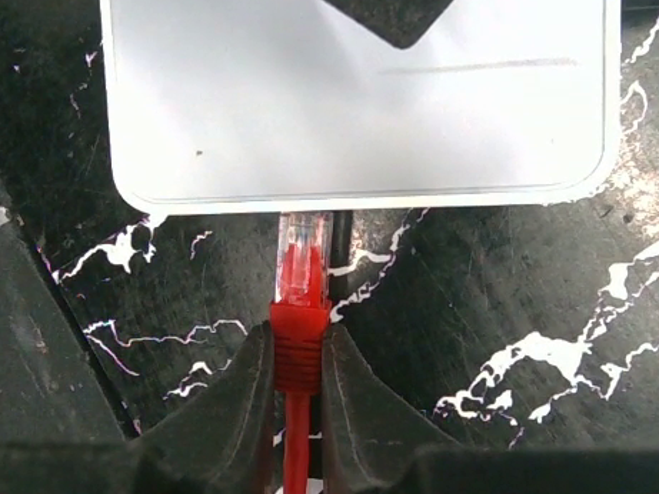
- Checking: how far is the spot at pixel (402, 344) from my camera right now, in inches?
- About 5.9 in
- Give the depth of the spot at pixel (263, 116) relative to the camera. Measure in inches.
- About 4.9 in
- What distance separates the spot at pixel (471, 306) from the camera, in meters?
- About 0.144 m
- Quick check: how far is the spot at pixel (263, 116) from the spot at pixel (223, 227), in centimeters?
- About 4.0 cm
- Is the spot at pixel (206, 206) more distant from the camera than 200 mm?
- No
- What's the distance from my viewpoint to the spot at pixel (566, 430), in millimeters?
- About 142 mm
